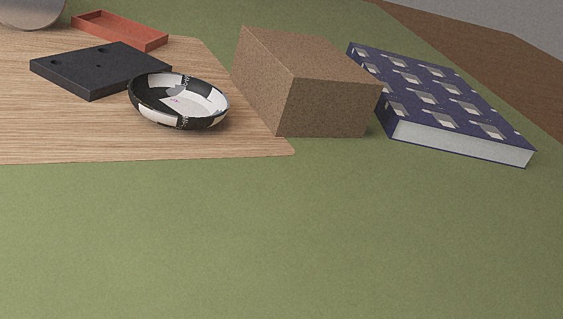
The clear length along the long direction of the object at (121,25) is 8cm.
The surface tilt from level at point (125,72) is 0°.
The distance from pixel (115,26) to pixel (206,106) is 19cm.
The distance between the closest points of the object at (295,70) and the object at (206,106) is 4cm.
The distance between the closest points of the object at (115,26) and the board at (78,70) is 1cm.
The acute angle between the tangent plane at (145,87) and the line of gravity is 39°.
